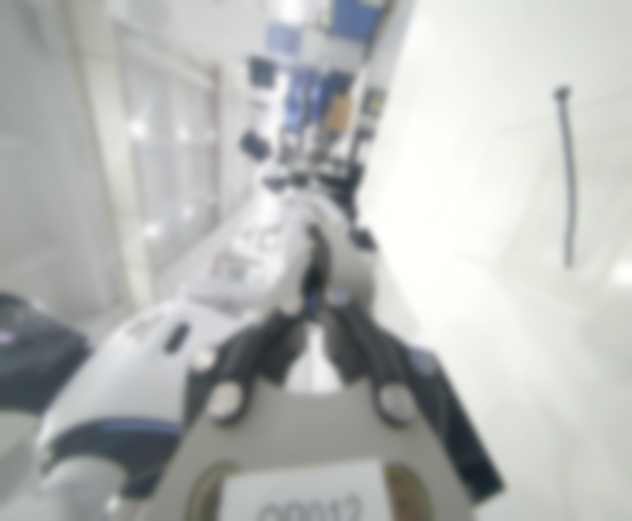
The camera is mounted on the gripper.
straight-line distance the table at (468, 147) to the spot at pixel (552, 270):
0.17 m
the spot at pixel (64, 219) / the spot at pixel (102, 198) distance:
0.60 m
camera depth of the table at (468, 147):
0.26 m
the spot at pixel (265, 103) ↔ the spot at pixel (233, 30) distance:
1.55 m
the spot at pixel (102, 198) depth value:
3.68 m
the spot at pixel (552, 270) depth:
0.15 m
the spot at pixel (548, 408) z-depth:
0.13 m
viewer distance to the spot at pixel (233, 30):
3.63 m
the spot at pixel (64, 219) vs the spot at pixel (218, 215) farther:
The spot at pixel (218, 215)
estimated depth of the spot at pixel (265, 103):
5.15 m
